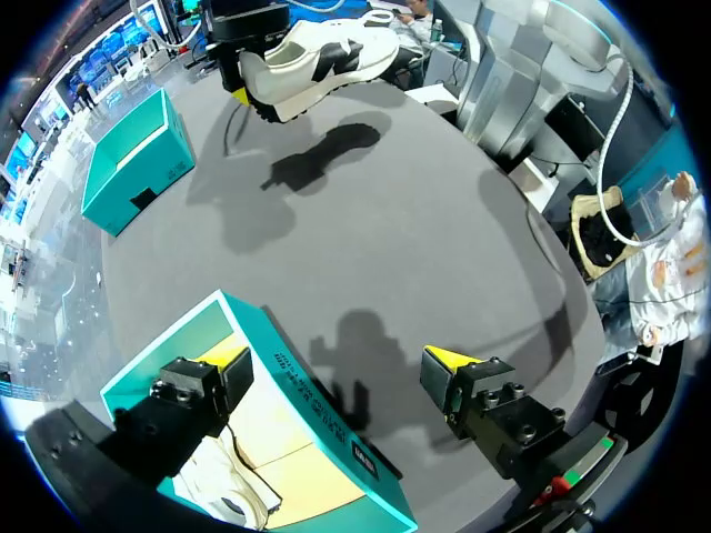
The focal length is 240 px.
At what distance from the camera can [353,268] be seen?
0.375 meters

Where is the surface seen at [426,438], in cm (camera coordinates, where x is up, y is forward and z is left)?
(-27.7, 28.9, -12.5)

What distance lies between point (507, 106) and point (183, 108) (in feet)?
3.682

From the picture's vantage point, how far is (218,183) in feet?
1.395

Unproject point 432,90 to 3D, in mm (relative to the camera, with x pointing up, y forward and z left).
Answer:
(898, 897, -430)

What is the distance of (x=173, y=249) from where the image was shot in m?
0.377

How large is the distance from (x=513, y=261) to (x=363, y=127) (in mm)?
442

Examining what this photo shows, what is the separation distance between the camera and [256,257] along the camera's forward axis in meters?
0.376

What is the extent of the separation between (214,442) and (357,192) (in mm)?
487

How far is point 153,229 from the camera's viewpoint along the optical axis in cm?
38.9

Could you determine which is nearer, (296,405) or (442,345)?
(296,405)

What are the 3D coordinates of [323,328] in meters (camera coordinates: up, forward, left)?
(-0.093, 0.344, 0.037)

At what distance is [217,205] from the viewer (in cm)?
40.7

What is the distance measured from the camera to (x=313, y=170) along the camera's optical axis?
1.428 feet

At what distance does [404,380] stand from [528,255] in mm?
360

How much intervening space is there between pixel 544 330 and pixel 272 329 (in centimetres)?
51.5

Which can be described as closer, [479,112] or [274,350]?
[274,350]

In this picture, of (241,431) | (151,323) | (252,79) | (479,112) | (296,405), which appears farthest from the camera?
(479,112)

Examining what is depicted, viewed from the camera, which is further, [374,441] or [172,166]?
[172,166]

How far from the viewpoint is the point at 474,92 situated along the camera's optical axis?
0.594 m

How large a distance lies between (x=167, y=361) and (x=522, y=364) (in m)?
0.583

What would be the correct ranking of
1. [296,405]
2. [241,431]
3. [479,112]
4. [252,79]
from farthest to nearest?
[479,112], [241,431], [252,79], [296,405]

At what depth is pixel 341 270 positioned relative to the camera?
1.224 ft
